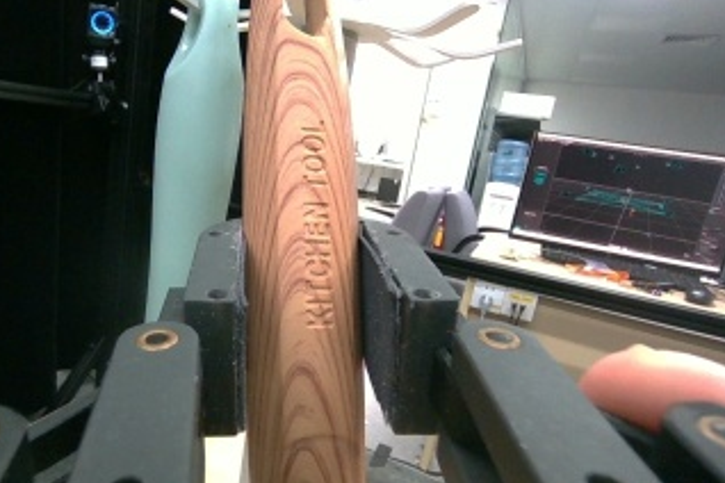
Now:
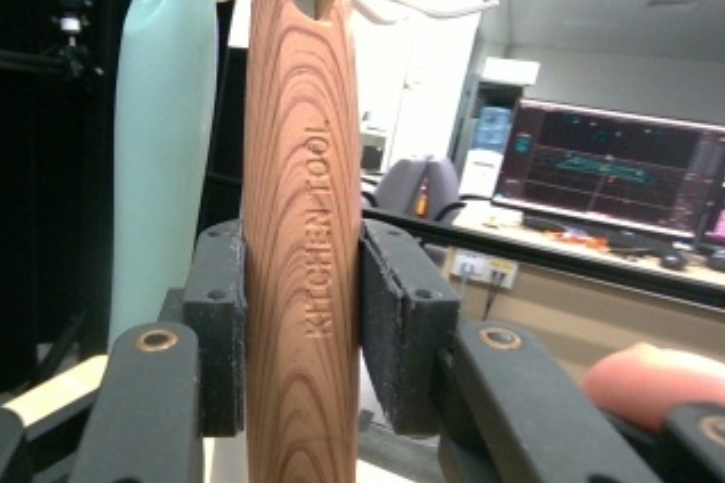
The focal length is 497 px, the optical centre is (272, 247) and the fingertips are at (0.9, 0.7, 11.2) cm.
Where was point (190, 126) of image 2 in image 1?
[216, 154]
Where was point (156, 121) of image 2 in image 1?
[187, 150]
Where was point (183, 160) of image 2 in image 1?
[208, 185]
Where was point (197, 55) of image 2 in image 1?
[225, 92]
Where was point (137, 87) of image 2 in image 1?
[173, 121]
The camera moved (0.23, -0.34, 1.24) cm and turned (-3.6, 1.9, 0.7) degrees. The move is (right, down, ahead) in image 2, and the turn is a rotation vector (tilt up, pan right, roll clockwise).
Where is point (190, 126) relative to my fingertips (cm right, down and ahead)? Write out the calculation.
In image 1: (216, 154)
Lens distortion: small
Without the rotation = (216, 154) rotated by (3.6, -1.9, -0.7) degrees = (197, 122)
Shift in x = 197 − 190 = 7 px, too small to triangulate
Estimated depth ≈ 13.0 cm
Right of the camera = (x − centre x) × depth / focal length = (190 − 272) × 13.0 / 497 = -2.1 cm
Down from the camera = (y − centre y) × depth / focal length = (126 − 247) × 13.0 / 497 = -3.2 cm
Offset = (right, down, depth) − fingertips = (-2.1, -3.2, 13.0) − (0.9, 0.7, 11.2) = (-3.0, -3.9, 1.8) cm
Between the fingers? no
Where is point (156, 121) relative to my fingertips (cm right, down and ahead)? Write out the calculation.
In image 1: (187, 150)
Lens distortion: small, but the parallax is too slight for a reliable depth
Estimated depth ≈ 12.6 cm
Right of the camera = (x − centre x) × depth / focal length = (156 − 272) × 12.6 / 497 = -2.9 cm
Down from the camera = (y − centre y) × depth / focal length = (121 − 247) × 12.6 / 497 = -3.2 cm
Offset = (right, down, depth) − fingertips = (-2.9, -3.2, 12.6) − (0.9, 0.7, 11.2) = (-3.8, -3.9, 1.4) cm
Between the fingers? no
